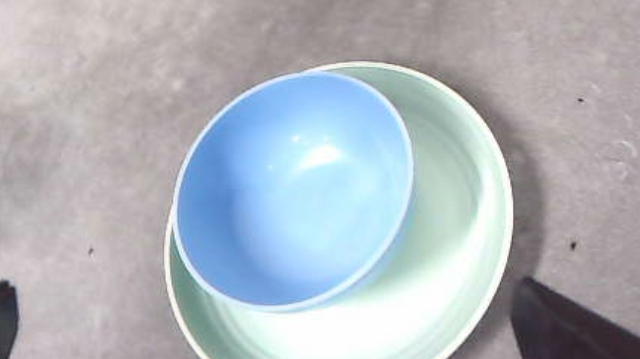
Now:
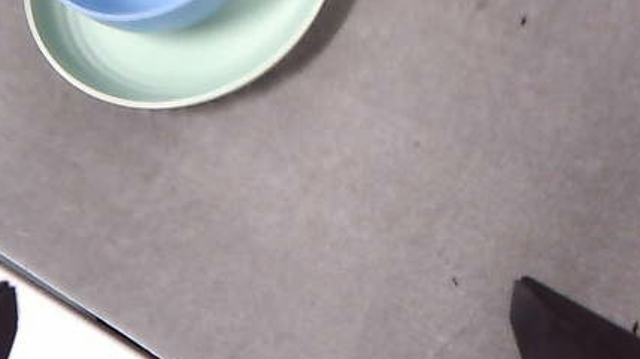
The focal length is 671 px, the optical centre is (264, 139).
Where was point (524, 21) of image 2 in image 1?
[572, 248]
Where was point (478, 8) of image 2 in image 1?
[517, 236]
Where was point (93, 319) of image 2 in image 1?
out of view
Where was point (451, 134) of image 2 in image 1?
out of view
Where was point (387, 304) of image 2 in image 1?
out of view
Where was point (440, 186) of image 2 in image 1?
out of view
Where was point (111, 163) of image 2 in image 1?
out of view
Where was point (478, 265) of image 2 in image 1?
out of view
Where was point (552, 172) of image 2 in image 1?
out of view
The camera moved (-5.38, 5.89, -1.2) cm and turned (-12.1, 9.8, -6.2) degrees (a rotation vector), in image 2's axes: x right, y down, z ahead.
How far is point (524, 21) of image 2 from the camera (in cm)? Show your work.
In image 1: (572, 248)
Lens distortion: small
Without the rotation = (572, 248) rotated by (12.1, -9.8, 6.2) degrees = (433, 127)
Parallax in y = 127 - 21 = 106 px
Pixels from centre = 127 - 139 = -12 px
Depth = (focal length · move down - pixels from centre · move ahead) / parallax = (671 · 5.89 - (-12) · (-1.2)) / 106 = (3952.19 - 14.4) / 106 = 3937.79 / 106 = 37.1 cm
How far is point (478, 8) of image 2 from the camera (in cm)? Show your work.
In image 1: (517, 236)
Lens distortion: small
Without the rotation = (517, 236) rotated by (12.1, -9.8, 6.2) degrees = (387, 112)
Parallax in y = 112 - 8 = 104 px
Pixels from centre = 112 - 139 = -27 px
Depth = (focal length · move down - pixels from centre · move ahead) / parallax = (671 · 5.89 - (-27) · (-1.2)) / 104 = (3952.19 - 32.4) / 104 = 3919.79 / 104 = 37.7 cm
